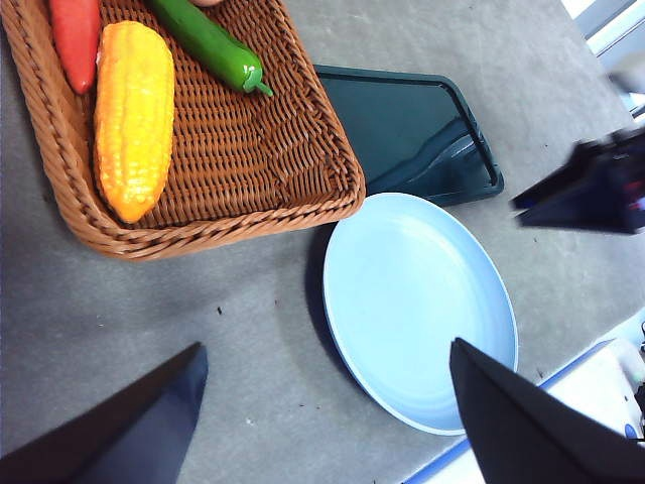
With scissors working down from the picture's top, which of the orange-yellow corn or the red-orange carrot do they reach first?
The red-orange carrot
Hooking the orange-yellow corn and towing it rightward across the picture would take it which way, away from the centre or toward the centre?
Toward the centre
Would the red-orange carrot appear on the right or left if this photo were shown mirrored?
Right
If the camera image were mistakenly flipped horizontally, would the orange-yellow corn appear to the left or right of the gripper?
Right
